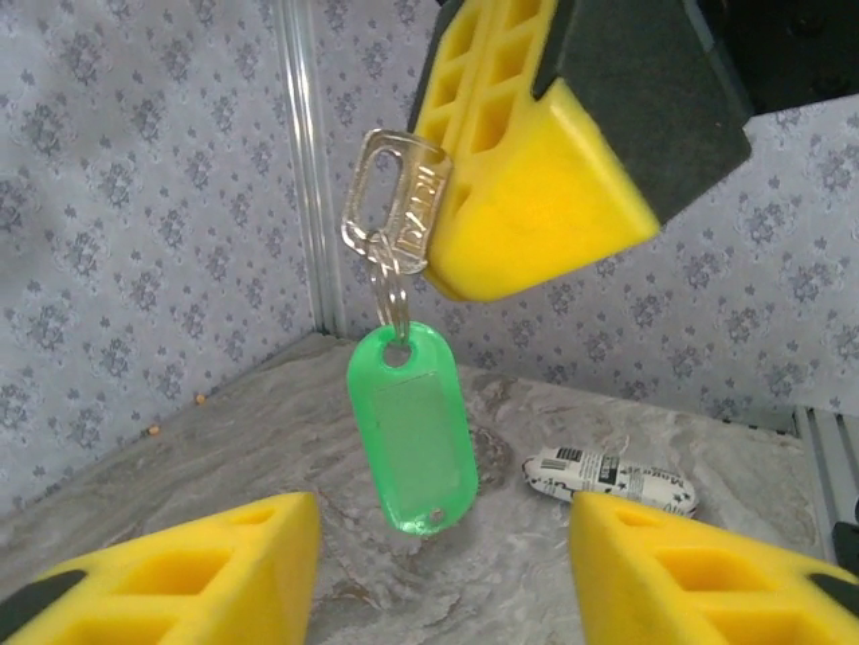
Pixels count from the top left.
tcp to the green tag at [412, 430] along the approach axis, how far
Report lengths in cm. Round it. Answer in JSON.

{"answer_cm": 1}

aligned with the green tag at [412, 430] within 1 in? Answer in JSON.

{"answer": true}

